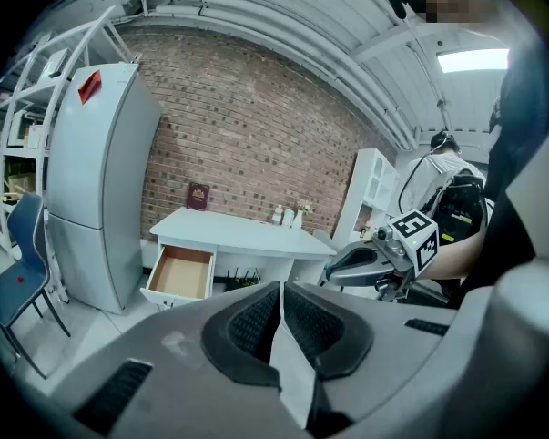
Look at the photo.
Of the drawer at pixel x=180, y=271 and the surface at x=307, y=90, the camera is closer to the drawer at pixel x=180, y=271.
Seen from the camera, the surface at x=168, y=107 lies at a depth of 77 cm.
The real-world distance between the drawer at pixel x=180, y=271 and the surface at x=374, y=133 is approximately 289 cm.
